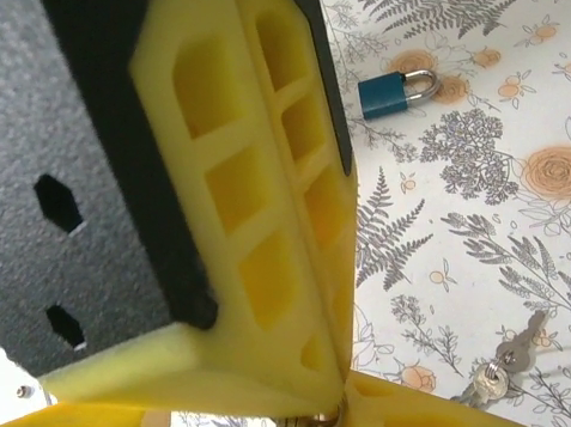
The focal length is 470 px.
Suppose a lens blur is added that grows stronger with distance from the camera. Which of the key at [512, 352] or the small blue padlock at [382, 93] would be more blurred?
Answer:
The small blue padlock.
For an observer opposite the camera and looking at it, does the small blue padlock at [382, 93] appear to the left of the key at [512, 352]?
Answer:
No.
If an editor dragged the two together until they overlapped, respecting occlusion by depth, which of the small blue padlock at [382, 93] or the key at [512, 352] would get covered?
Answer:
The small blue padlock.
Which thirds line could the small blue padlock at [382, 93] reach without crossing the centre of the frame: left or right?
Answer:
Right.
